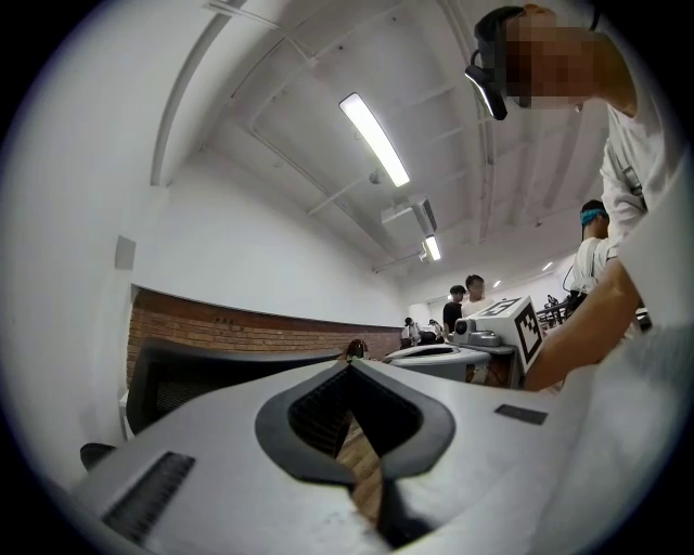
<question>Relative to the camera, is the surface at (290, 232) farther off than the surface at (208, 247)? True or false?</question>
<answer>true</answer>
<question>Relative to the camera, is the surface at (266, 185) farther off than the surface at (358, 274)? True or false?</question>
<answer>false</answer>
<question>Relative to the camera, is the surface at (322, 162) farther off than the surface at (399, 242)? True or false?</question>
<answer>false</answer>
